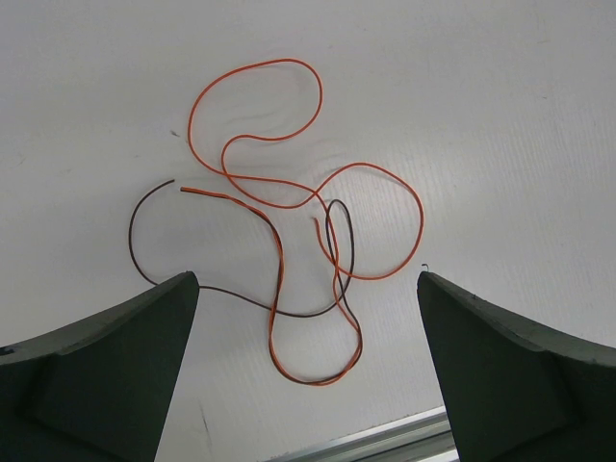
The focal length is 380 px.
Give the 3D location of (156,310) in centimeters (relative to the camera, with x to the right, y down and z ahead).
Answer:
(-4.2, 2.0, 11.2)

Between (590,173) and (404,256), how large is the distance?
17.1 cm

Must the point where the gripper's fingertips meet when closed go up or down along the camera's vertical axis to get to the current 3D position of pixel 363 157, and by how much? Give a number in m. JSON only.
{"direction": "up", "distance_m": 0.084}

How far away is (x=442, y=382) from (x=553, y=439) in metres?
0.06

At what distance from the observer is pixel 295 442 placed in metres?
0.31

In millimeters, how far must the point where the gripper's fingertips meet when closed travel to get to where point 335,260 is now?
151

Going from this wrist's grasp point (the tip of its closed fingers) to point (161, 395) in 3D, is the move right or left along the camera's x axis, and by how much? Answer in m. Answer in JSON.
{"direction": "left", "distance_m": 0.040}

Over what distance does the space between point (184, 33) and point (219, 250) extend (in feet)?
0.55

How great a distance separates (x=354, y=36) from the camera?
0.28 meters

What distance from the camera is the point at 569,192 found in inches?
11.73

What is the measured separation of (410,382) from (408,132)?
205 millimetres

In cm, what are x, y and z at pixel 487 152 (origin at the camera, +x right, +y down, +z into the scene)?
(15.4, -7.2, 29.3)

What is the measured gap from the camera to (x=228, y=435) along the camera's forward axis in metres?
0.31

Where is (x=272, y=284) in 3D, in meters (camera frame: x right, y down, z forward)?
(-0.019, 0.033, 0.297)

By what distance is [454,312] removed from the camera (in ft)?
0.36

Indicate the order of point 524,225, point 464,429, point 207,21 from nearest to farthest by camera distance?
point 464,429
point 207,21
point 524,225

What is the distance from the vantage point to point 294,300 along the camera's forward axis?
299 mm

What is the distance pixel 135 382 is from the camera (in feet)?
0.33

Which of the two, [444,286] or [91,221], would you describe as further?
[91,221]

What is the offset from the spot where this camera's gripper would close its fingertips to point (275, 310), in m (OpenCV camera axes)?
(-0.015, 0.037, 0.150)

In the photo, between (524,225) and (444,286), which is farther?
(524,225)

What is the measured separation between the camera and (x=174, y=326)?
0.415 ft

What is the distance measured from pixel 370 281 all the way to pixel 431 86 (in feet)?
0.53

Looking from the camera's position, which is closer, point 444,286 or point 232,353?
point 444,286

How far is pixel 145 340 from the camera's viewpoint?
10.5cm

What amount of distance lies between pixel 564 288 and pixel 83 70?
0.42 m

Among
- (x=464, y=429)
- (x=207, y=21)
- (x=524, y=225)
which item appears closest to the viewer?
(x=464, y=429)
